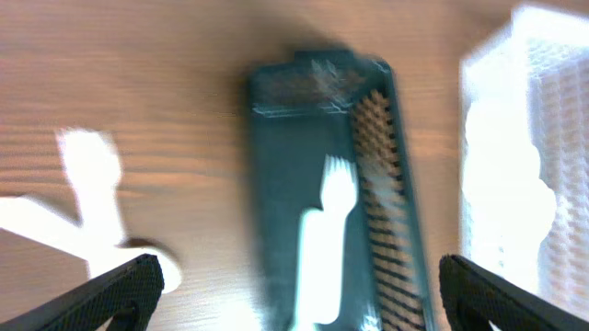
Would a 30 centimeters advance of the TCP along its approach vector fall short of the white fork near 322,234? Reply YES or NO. NO
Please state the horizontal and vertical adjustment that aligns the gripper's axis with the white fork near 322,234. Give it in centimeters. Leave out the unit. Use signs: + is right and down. [2.7, 12.2]
